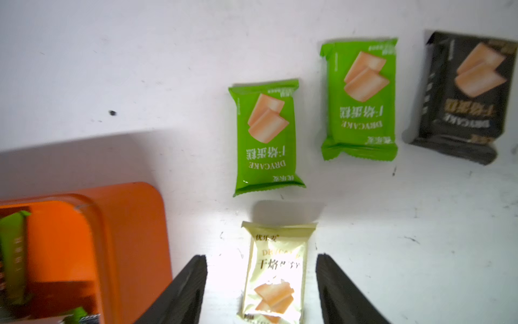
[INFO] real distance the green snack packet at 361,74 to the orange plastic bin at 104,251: 19.1cm
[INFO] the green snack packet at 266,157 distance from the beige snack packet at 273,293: 9.2cm
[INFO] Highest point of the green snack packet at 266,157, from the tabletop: 1.5cm
